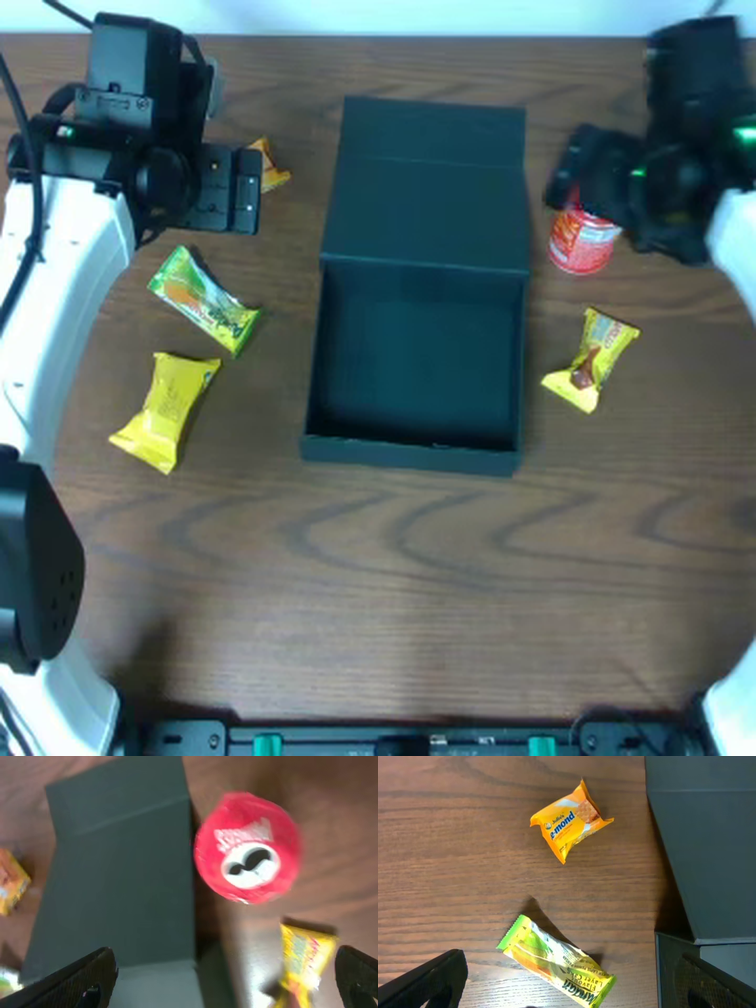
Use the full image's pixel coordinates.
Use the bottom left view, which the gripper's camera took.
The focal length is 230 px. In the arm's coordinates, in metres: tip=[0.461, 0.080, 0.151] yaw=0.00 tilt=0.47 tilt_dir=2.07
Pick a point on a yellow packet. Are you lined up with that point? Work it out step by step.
Yellow packet: at (304, 959)
Going straight down, the gripper lands at: (257, 909)
Offset right in the image ≈ 0.048 m
Offset up in the image ≈ -0.043 m
Image right, in the arm's axes = (cos(yaw), sin(yaw)) = (cos(0.00), sin(0.00)) = (1.000, 0.000)
Image up, in the arm's axes = (-sin(yaw), cos(yaw)) = (0.000, 1.000)
Move = offset right × image right + offset up × image up = 0.048 × (1.000, 0.000) + (-0.043) × (0.000, 1.000) = (0.048, -0.043) m
New position = tip + move = (0.461, 0.080) + (0.048, -0.043) = (0.509, 0.037) m
Length of the move = √(0.048² + (-0.043)²) = 0.064 m
Lined up (within 0.02 m)? 0.064 ≥ 0.02, so no
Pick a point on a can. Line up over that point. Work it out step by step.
Can: at (246, 847)
Going straight down, the gripper lands at: (257, 909)
Offset right in the image ≈ 0.002 m
Offset up in the image ≈ 0.057 m
Image right, in the arm's axes = (cos(yaw), sin(yaw)) = (cos(0.00), sin(0.00)) = (1.000, 0.000)
Image up, in the arm's axes = (-sin(yaw), cos(yaw)) = (0.000, 1.000)
Move = offset right × image right + offset up × image up = 0.002 × (1.000, 0.000) + 0.057 × (0.000, 1.000) = (0.002, 0.057) m
New position = tip + move = (0.461, 0.080) + (0.002, 0.057) = (0.463, 0.137) m
Length of the move = √(0.002² + 0.057²) = 0.057 m
Lined up before the move (within 0.02 m)? 0.057 ≥ 0.02, so no
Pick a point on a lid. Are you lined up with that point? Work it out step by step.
Lid: at (120, 867)
Going straight down, the gripper lands at: (257, 909)
Offset right in the image ≈ -0.146 m
Offset up in the image ≈ 0.046 m
Image right, in the arm's axes = (cos(yaw), sin(yaw)) = (cos(0.00), sin(0.00)) = (1.000, 0.000)
Image up, in the arm's axes = (-sin(yaw), cos(yaw)) = (0.000, 1.000)
Move = offset right × image right + offset up × image up = -0.146 × (1.000, 0.000) + 0.046 × (0.000, 1.000) = (-0.146, 0.046) m
New position = tip + move = (0.461, 0.080) + (-0.146, 0.046) = (0.315, 0.126) m
Length of the move = √((-0.146)² + 0.046²) = 0.153 m
Lined up (within 0.02 m)? 0.153 ≥ 0.02, so no
